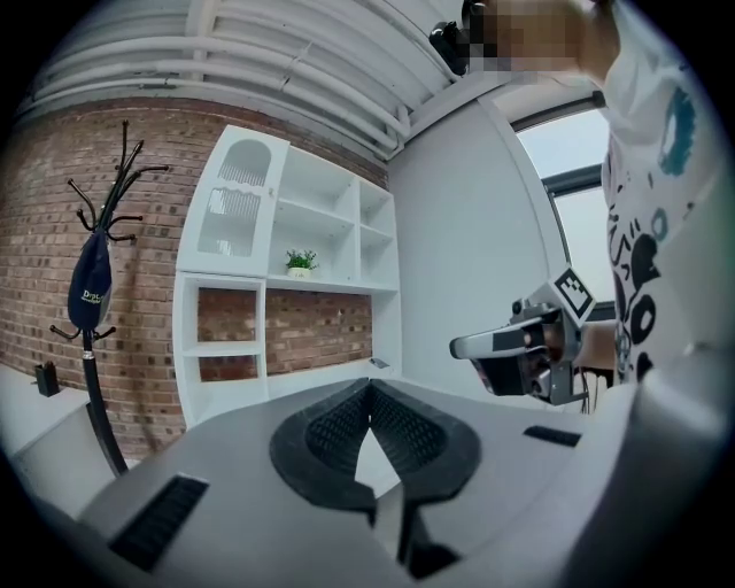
1. For this image, determine the depth of the spot at pixel (422,361). (Unit: cm) Number only.
120.1
2. what is distance of the spot at pixel (416,311) to the camera
(Unit: cm) Number only.
128.1
3. is the camera less than 40 cm away from the spot at pixel (392,376)
no
4. what is distance of the spot at pixel (346,138) to the camera
(Unit: cm) Number only.
128.4
5. The spot at pixel (495,373) is how far from the camera? (Unit: cm) Number only.
18.0
6. Compute the depth of the spot at pixel (271,199) in camera coordinates. (Unit: cm) Number only.
57.3
7. Estimate the distance from the camera to the spot at pixel (277,222). (Unit: cm) Number only.
77.8
8. From the spot at pixel (392,376), how far is the spot at pixel (416,311)? (Unit: cm) Number only.
52.1
